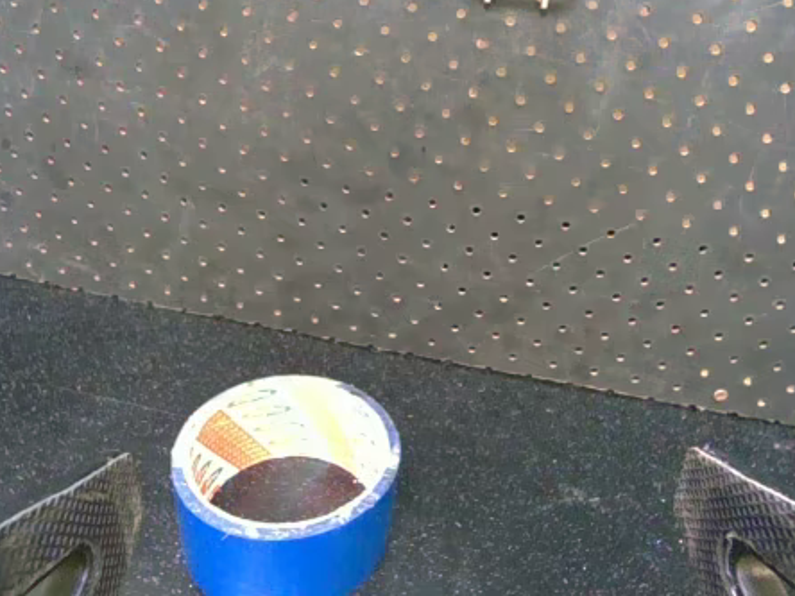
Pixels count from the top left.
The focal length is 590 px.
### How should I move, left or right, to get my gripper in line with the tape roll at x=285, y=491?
Left, I think.

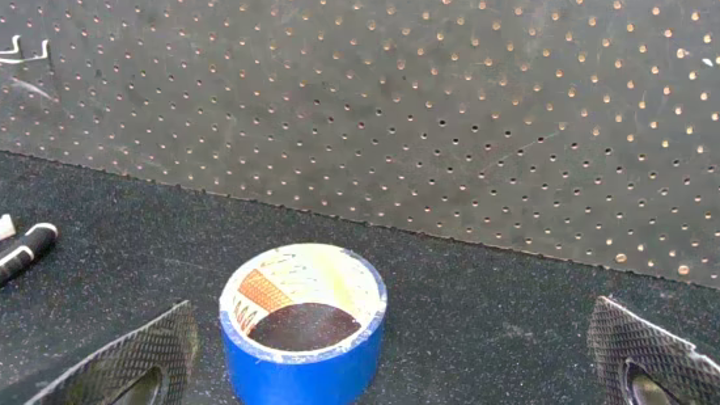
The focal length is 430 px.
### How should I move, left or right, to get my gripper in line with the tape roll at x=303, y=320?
Left, I think.

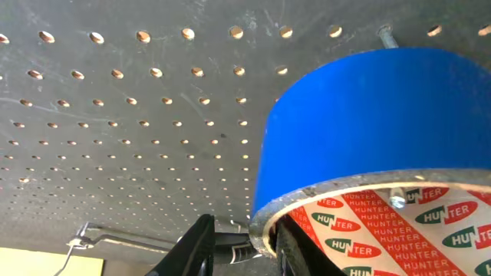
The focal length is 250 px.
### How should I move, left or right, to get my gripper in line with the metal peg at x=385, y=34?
Right, I think.

